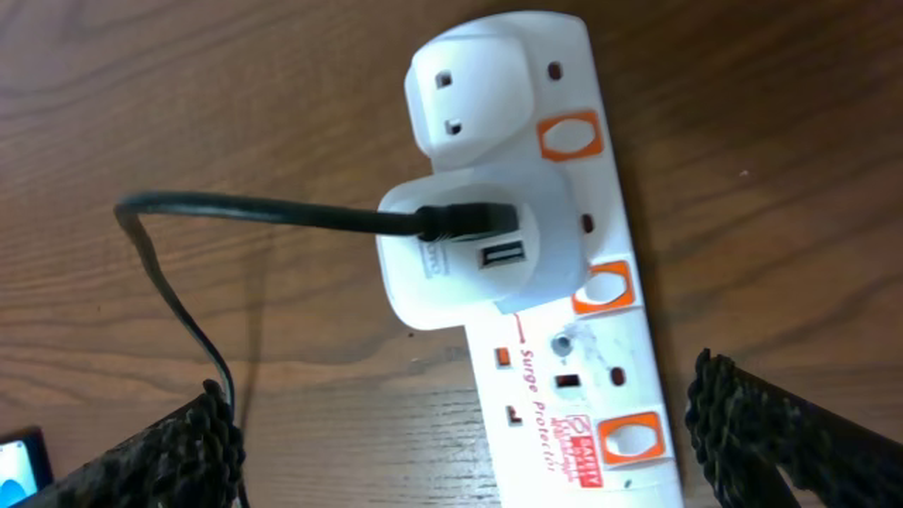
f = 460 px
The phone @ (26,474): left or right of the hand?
left
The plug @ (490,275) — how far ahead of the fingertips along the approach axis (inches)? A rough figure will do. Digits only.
2
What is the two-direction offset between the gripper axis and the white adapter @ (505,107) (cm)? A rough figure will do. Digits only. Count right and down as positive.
[+2, -5]
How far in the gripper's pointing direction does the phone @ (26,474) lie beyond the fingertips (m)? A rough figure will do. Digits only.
0.16
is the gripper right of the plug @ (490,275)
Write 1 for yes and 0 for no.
0
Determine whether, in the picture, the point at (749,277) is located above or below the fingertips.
above
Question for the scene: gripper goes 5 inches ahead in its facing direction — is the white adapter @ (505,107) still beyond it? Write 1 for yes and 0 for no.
0
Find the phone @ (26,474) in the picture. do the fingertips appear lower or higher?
higher
